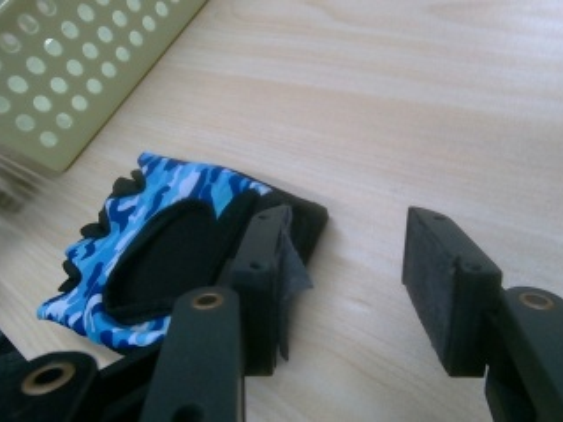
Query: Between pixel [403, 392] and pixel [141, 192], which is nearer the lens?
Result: Pixel [403, 392]
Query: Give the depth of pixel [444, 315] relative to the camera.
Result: 0.074 m
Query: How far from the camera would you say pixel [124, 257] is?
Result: 0.164 m
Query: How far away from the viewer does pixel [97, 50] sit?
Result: 0.257 m
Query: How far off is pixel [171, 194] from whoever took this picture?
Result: 0.179 m
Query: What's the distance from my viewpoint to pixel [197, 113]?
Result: 0.242 m
